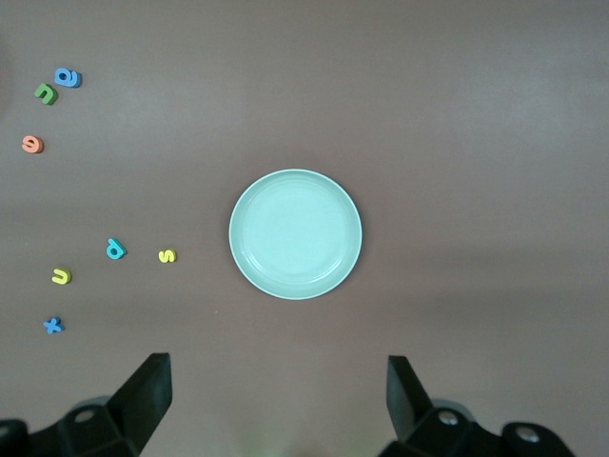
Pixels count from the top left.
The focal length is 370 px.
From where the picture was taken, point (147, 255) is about 0.59 meters away.
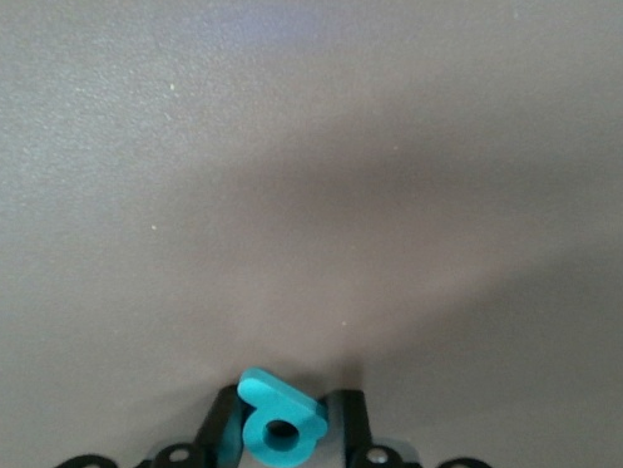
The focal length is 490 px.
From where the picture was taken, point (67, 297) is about 0.15 meters away.
